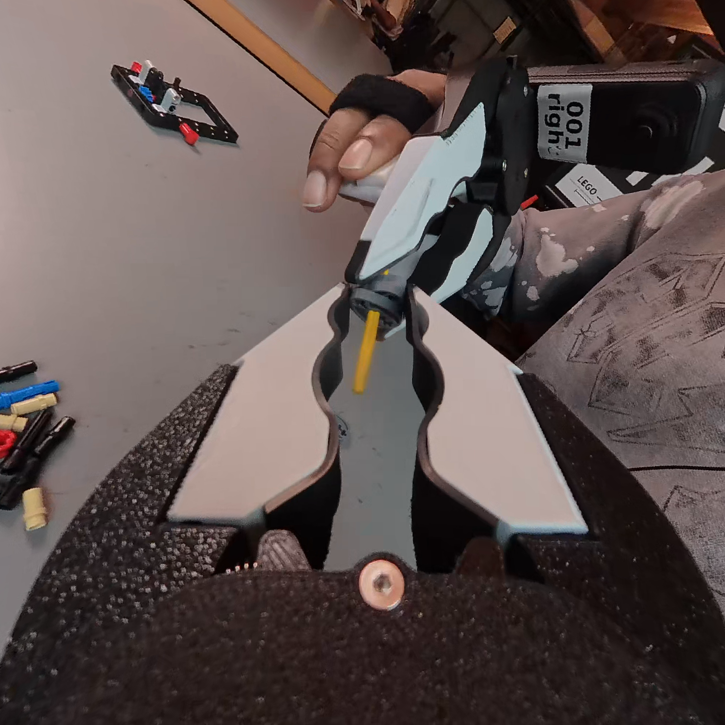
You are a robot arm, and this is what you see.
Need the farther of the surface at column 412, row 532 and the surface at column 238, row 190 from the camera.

the surface at column 238, row 190

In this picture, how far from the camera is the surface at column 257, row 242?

298 mm

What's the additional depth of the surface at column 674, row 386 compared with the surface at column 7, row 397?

88 mm

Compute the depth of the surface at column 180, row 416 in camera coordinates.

84 mm

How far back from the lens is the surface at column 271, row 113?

457 mm

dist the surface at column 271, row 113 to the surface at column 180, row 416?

493 mm

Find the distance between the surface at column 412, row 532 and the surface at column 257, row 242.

227 mm

